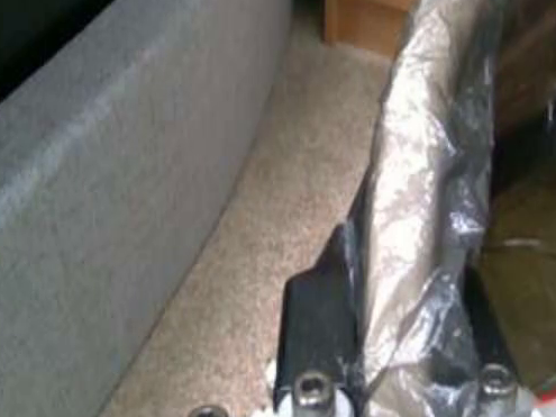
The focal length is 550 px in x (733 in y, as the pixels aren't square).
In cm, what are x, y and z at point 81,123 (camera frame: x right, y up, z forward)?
(-12.6, 4.1, 37.0)

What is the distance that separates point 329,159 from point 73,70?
12.34 inches

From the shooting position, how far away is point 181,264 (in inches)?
20.68

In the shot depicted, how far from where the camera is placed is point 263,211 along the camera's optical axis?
23.06 inches

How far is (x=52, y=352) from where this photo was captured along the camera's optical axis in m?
0.395

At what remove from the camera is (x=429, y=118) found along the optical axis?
0.360 ft

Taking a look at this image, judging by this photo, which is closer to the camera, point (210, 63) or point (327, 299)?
point (327, 299)

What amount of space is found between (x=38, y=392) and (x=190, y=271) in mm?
178

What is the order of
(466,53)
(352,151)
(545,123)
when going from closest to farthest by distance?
(466,53), (545,123), (352,151)

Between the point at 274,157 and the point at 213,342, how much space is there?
0.194m

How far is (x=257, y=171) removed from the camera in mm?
618

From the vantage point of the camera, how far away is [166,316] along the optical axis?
1.691 ft

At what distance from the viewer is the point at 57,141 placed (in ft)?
1.170

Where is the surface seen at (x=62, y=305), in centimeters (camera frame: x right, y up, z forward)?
(-14.9, -5.1, 39.3)

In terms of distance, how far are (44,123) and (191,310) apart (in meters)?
0.207

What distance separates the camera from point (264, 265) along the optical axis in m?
0.547

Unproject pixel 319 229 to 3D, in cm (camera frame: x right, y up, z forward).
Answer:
(4.5, -1.7, 57.4)

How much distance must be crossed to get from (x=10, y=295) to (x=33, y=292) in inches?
0.71

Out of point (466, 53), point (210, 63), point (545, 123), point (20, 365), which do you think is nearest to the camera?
point (466, 53)

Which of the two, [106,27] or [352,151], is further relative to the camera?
[352,151]

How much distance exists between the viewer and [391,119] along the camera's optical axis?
11.1 centimetres

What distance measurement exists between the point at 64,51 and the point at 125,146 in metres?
0.062

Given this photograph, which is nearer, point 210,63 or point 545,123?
point 545,123
